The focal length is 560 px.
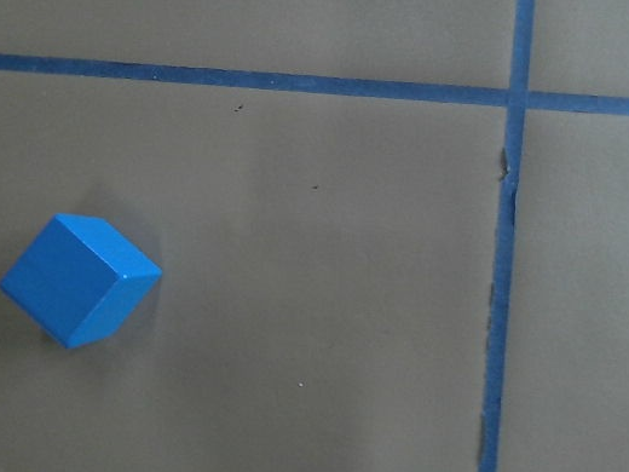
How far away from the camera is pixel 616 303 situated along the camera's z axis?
1.027 ft

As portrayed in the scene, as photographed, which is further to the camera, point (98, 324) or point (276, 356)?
point (276, 356)

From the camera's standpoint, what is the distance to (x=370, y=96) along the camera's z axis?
0.330m

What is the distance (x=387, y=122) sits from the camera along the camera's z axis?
1.081ft

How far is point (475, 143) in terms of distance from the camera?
32.4cm

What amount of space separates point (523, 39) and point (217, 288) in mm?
234

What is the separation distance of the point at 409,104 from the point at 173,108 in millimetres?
143

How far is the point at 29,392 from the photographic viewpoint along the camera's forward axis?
1.144ft

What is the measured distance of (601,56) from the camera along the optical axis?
0.317 m

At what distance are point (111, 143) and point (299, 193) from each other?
120 millimetres

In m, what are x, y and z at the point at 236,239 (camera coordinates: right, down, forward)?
(-0.047, 0.002, 0.337)

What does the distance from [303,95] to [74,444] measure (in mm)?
253

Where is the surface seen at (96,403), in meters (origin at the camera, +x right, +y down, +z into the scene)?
(-0.132, 0.101, 0.344)

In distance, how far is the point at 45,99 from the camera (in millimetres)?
353

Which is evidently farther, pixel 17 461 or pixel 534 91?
pixel 17 461

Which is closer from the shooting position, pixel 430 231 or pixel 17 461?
pixel 430 231

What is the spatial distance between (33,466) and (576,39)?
41.3cm

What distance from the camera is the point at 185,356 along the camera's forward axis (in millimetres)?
339

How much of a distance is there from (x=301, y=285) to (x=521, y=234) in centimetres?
13.2

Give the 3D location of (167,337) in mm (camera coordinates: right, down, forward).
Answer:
(-88, 61, 340)

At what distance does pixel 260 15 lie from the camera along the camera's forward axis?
340mm
